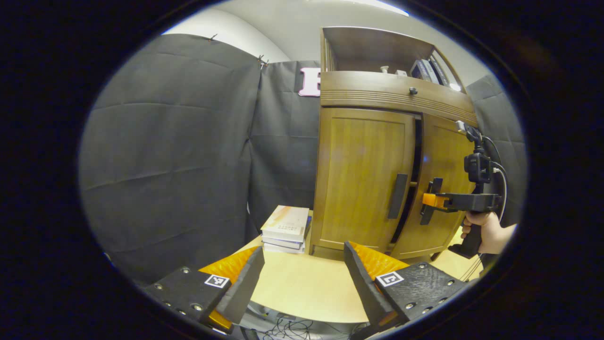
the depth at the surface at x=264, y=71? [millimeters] 975 millimeters
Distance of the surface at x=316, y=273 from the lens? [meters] 0.46 meters
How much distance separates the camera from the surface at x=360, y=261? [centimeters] 11 centimeters
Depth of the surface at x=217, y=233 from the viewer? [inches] 31 inches
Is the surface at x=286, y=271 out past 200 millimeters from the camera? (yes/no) yes
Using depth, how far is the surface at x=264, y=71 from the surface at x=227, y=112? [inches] 23 inches
